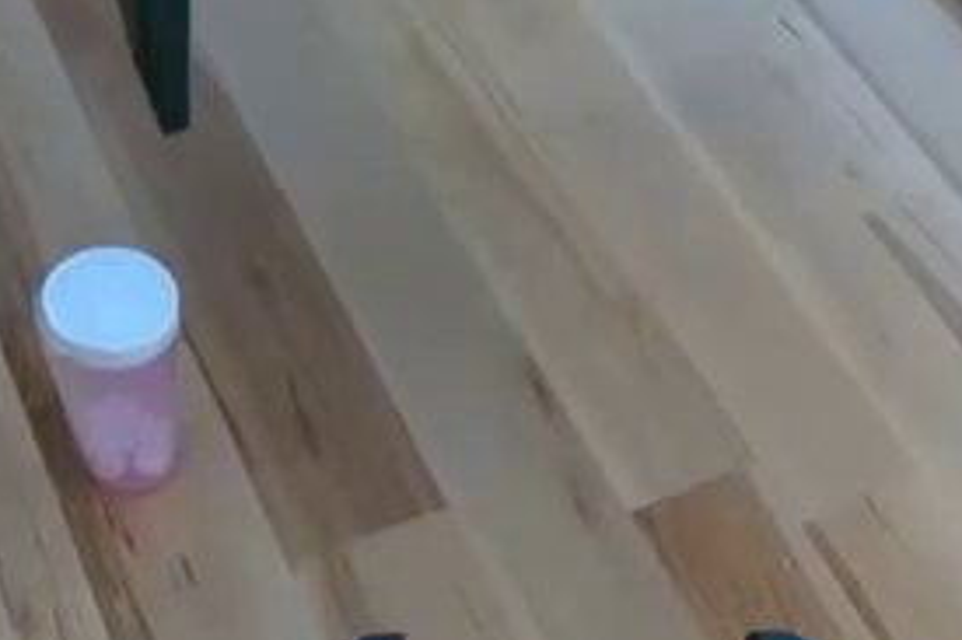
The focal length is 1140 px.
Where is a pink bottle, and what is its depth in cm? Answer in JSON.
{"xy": [110, 292], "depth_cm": 22.8}
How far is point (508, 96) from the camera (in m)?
0.37
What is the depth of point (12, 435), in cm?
27.7
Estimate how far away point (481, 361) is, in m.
0.32
